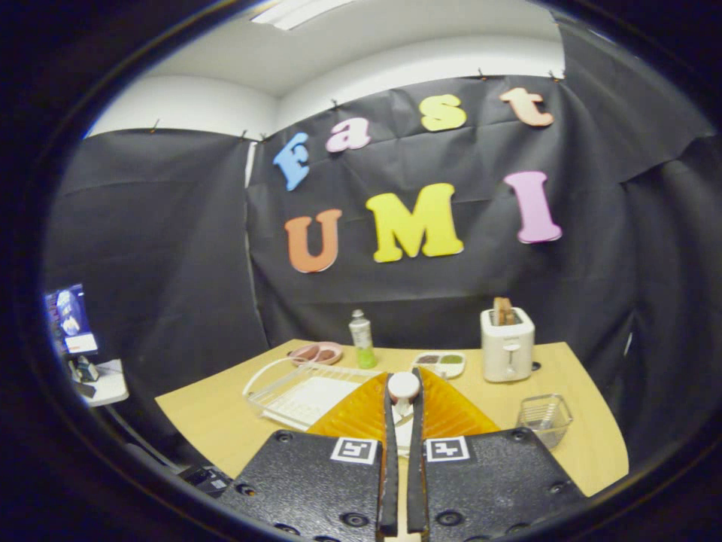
1. Which sits closer to the camera, the white toaster @ <508, 345> or the spoon @ <403, 385>, in this frame?
The spoon.
2. Figure out the depth difference between the small green-and-white bottle @ <362, 340> and the closer surface at <329, 424>
Report lengths in inches.
Roughly 26 in.
3. I'm checking: the white divided dish @ <439, 363> further than 10 in from the camera?
Yes.
4. How far from the camera would you say the pink shallow plate @ <316, 352> is (inches)?
Roughly 35 in.
5. Could you check if the surface at <307, 127> is closer to the camera than 30 in?
No.
6. How far does the surface at <353, 290> lie from the point of view of this shot (inches)?
Roughly 41 in.
7. What's the distance to the surface at <530, 174> from the camera position (inches)?
Roughly 27 in.
